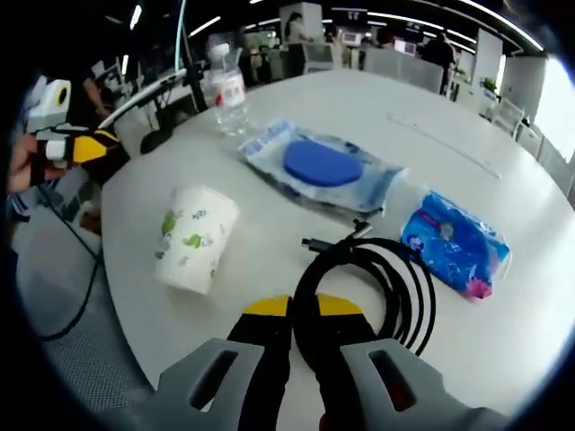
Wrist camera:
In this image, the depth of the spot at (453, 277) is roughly 13 cm.
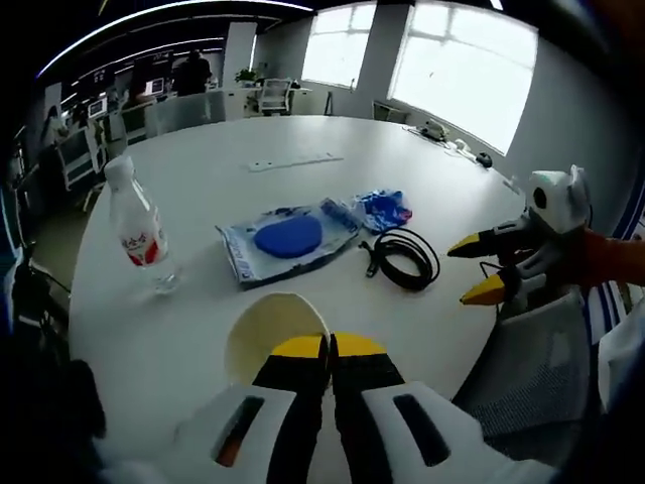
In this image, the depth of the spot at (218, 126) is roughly 74 cm.
